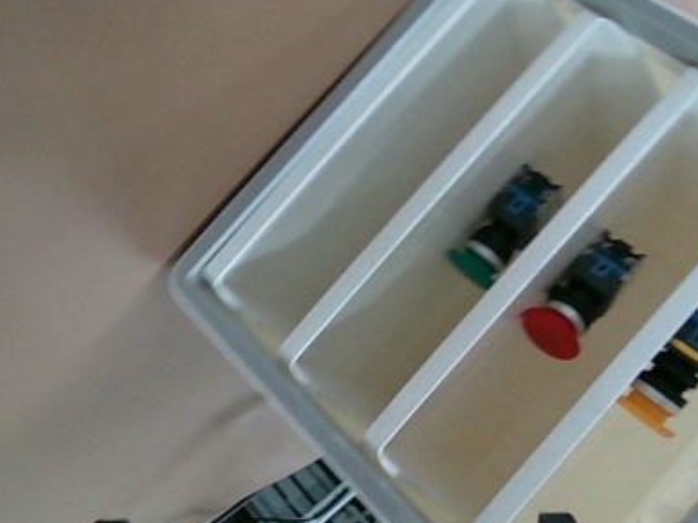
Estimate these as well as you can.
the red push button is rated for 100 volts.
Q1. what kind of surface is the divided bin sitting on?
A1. a plain beige-pink surface

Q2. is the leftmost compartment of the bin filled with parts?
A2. no, it looks empty

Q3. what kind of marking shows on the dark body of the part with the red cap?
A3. it has a blue patch on its dark body.

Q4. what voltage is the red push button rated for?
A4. the red push button is rated for 100 volts.

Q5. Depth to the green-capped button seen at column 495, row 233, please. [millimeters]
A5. Roughly 428 millimeters from the viewpoint.

